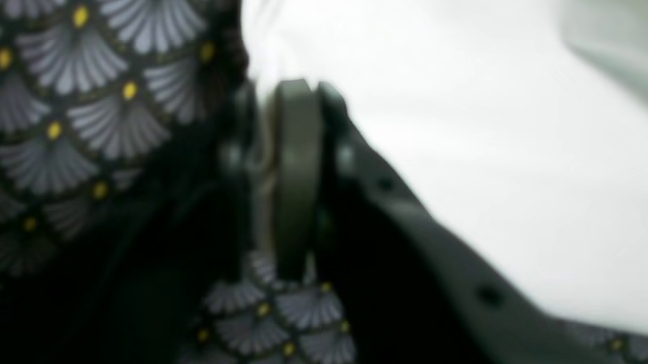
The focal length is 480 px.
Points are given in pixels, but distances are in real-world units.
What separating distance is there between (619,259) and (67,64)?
0.688ft

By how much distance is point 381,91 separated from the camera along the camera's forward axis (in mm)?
149

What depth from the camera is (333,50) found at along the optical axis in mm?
141

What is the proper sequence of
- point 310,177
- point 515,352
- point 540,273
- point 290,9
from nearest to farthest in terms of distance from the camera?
1. point 515,352
2. point 310,177
3. point 290,9
4. point 540,273

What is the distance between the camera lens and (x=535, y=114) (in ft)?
0.541

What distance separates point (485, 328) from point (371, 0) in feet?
0.341

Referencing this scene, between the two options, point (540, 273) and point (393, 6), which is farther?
point (540, 273)

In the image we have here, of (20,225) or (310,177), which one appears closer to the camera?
(310,177)

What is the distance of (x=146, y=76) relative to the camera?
0.483 feet

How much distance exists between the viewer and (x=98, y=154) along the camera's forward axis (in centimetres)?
15.8

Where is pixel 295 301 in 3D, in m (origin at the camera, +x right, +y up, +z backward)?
(-0.013, -0.049, -0.206)

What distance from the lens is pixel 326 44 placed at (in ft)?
0.458

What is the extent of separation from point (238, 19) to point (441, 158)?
0.262ft

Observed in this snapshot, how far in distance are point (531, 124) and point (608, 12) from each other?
41 millimetres

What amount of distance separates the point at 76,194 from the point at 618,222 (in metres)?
0.197

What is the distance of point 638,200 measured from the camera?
18.9 centimetres

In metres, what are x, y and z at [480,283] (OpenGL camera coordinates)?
(0.020, -0.013, -0.069)

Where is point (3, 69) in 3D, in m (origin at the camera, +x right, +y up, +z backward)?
(-0.100, 0.035, -0.138)

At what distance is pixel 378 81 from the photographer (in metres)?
0.148

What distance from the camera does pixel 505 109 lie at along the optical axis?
6.37 inches

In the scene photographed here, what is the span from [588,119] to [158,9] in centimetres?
14.5

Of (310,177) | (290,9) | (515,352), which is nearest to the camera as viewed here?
(515,352)

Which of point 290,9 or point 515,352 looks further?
point 290,9
